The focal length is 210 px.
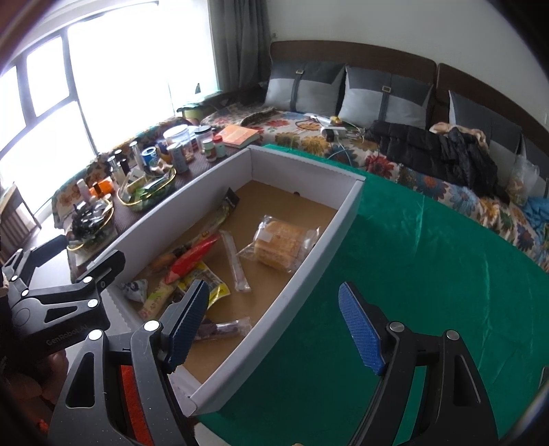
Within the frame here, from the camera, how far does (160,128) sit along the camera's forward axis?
1.094 m

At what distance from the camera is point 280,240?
355mm

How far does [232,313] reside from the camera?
1.027 ft

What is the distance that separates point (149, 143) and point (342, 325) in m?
1.316

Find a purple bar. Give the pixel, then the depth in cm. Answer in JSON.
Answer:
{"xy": [223, 329], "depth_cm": 28.4}

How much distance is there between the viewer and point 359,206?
1.574 feet

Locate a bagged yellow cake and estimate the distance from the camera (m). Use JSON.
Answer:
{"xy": [281, 245], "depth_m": 0.348}

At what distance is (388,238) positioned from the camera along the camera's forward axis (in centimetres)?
40.4

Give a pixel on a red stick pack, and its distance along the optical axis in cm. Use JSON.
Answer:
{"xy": [193, 257], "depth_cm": 36.0}

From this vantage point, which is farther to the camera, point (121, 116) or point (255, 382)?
point (121, 116)

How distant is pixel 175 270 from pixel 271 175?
32.7 centimetres

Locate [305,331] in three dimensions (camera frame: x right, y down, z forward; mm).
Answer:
(52, 160, 291)

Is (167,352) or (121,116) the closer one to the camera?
(167,352)

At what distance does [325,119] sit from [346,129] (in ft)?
0.502

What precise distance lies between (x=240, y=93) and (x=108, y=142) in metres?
1.157

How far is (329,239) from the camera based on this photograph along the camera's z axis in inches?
11.39

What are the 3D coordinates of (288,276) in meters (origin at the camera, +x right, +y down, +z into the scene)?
(0.031, 0.085, 0.358)

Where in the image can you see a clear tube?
(235, 266)

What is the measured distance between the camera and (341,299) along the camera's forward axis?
0.352 ft

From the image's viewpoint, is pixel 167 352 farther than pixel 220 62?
No

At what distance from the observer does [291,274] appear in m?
0.360
